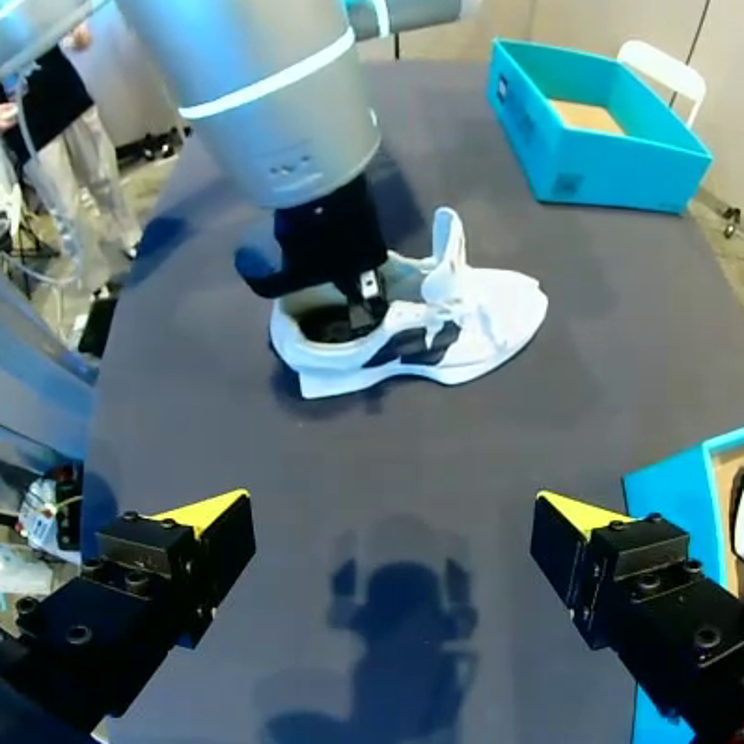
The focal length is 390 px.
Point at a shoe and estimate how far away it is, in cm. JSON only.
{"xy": [457, 321], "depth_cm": 36.8}
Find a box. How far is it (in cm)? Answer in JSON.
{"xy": [595, 138], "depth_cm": 42.0}
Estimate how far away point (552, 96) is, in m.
0.680
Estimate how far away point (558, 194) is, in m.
0.519
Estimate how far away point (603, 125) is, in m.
0.648
